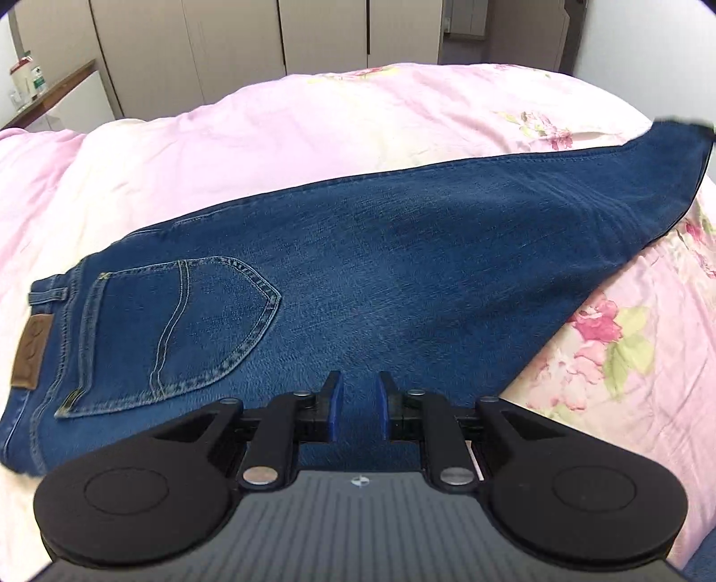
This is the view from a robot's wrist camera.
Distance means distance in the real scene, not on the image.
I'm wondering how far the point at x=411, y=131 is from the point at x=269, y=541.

45.9 cm.

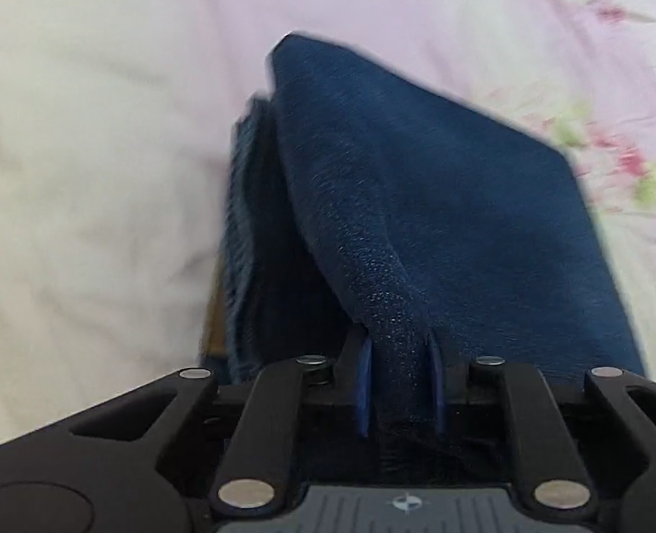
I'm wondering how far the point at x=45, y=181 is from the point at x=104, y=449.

25.9 cm.

